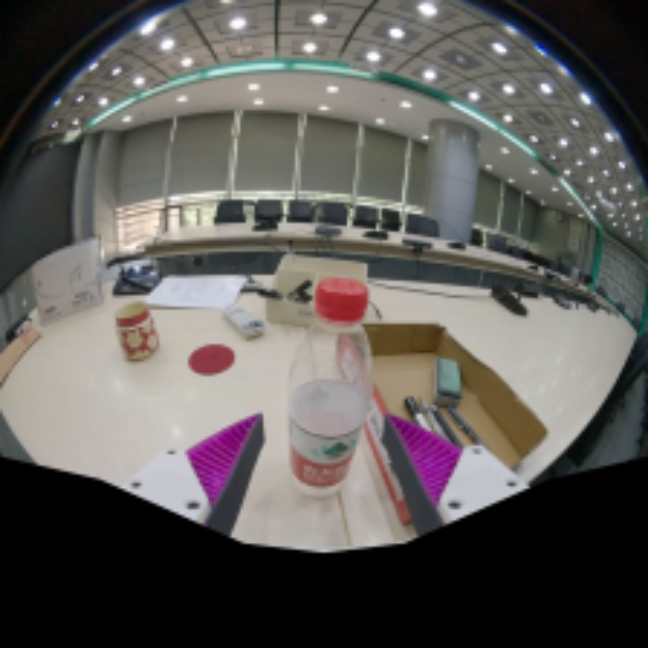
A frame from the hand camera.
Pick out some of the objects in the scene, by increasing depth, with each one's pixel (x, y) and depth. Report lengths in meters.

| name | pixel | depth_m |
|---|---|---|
| plastic bottle | [331, 386] | 0.157 |
| red paper cup | [137, 334] | 0.365 |
| red round coaster | [209, 360] | 0.424 |
| cardboard box tray | [403, 354] | 0.492 |
| white remote control | [247, 325] | 0.503 |
| beige cardboard box | [293, 270] | 0.665 |
| white paper sheet | [206, 290] | 0.683 |
| black office chair | [499, 244] | 3.063 |
| black office chair | [229, 212] | 4.083 |
| black office chair | [264, 209] | 4.252 |
| black office chair | [299, 212] | 4.717 |
| black office chair | [328, 212] | 4.764 |
| black office chair | [365, 218] | 5.092 |
| black office chair | [391, 221] | 5.395 |

